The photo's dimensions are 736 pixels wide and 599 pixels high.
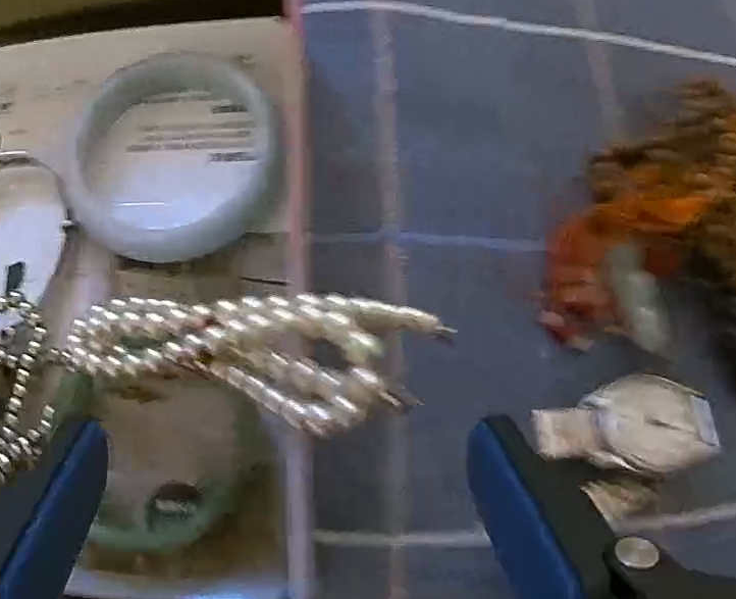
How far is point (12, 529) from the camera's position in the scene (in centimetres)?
7.5

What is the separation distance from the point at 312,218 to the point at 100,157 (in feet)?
0.248

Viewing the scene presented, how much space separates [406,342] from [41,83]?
16.1 cm

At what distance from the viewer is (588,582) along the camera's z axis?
2.95 inches

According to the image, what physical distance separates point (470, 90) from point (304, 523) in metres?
0.157

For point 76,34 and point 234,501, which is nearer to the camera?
point 234,501

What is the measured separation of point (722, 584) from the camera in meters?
0.076

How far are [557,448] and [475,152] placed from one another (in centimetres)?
10.1

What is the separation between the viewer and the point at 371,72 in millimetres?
212

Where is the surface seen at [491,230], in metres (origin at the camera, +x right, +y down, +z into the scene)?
(0.041, -0.022, 0.201)

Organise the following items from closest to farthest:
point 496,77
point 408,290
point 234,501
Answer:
point 234,501 → point 408,290 → point 496,77

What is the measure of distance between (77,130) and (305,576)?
0.150 metres

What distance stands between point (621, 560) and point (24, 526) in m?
0.084

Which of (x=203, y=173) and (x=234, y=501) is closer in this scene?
(x=234, y=501)

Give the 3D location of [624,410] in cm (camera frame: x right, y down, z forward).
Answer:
(8.1, 3.5, 18.4)

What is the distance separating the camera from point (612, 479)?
181 millimetres

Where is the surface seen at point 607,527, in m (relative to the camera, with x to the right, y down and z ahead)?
(0.037, 0.034, 0.086)

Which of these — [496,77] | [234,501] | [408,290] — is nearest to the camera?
[234,501]

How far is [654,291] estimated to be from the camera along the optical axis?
7.69 inches

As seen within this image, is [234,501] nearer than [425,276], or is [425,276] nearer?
[234,501]

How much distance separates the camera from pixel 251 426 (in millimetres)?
177

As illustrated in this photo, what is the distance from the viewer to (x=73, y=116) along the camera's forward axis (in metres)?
0.198

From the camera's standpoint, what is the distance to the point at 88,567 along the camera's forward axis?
6.34 inches
